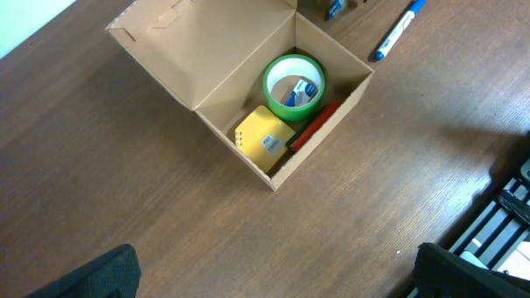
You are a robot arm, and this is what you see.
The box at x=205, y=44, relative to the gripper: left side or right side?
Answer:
Left!
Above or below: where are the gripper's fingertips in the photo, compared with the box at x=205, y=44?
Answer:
The gripper's fingertips appear below the box at x=205, y=44 in the photo.
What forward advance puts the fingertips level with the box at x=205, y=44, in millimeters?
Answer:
330 mm from the fingertips.
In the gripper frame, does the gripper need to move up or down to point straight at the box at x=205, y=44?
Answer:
Go up.
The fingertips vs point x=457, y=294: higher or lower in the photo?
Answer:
In the photo, the fingertips appear higher than point x=457, y=294.
